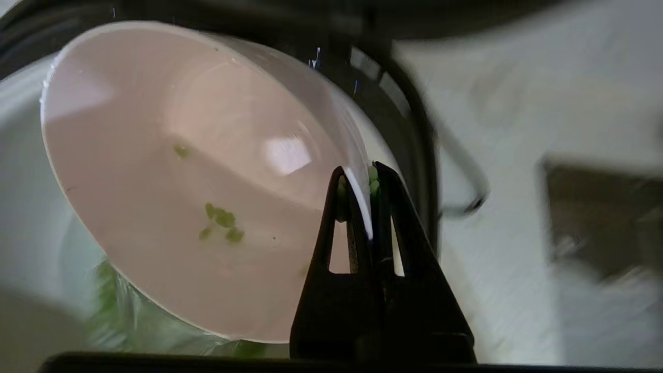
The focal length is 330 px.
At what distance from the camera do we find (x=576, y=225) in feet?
1.436

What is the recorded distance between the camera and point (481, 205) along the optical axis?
40.7cm

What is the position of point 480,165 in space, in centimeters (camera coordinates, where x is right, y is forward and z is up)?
(18.7, 41.9, 2.7)

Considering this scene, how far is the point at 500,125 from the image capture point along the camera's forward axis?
437 millimetres

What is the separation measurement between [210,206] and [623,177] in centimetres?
55.8

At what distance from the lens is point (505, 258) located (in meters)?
0.399

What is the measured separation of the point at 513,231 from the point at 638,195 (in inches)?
8.81

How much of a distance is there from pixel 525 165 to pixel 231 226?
1.308 feet

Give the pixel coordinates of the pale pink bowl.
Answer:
[181,182]

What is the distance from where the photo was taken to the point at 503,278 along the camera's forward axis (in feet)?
1.287

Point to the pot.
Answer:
[20, 171]

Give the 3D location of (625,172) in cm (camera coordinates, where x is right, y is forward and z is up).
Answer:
(42.0, 47.0, 2.1)

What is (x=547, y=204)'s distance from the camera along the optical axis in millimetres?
432

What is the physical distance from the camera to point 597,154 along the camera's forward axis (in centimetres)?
46.4

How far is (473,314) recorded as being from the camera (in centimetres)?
37.4

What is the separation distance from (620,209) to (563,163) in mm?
107
